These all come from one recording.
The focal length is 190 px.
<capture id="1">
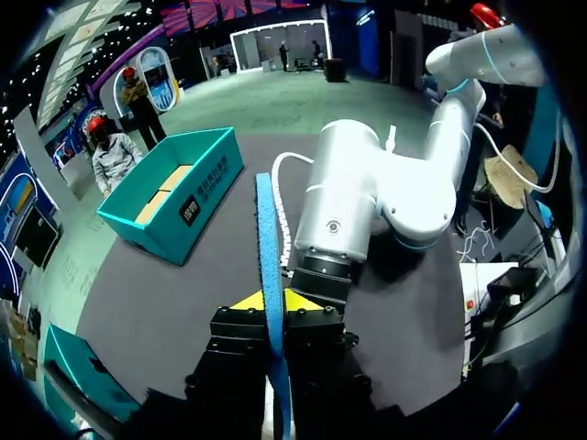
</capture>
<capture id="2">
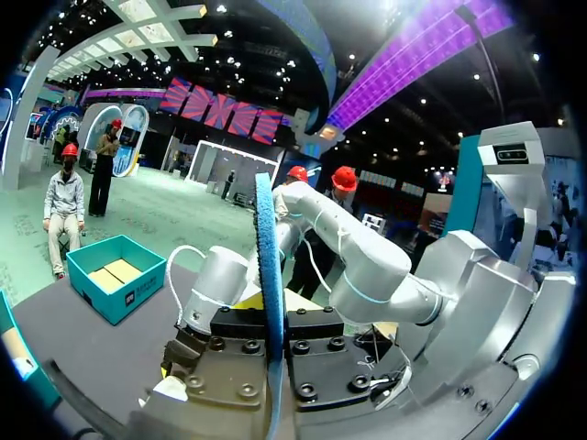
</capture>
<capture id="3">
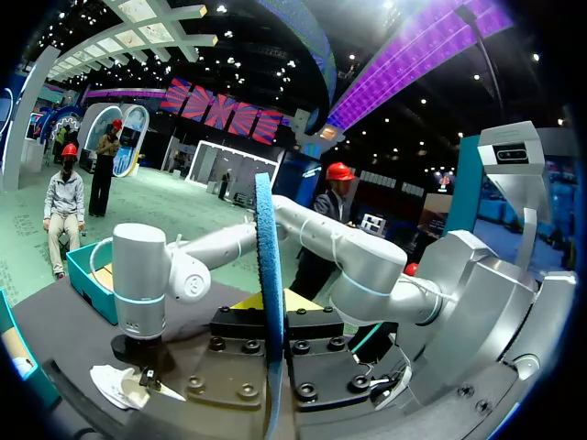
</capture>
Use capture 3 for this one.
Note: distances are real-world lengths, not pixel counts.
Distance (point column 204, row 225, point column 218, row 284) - 139 inches
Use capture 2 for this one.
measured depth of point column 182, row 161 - 270 inches
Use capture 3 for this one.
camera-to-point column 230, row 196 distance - 284 inches
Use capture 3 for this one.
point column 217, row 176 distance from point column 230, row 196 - 38 inches
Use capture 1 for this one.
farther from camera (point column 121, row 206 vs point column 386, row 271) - Point column 121, row 206
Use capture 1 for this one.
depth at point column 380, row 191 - 9 inches
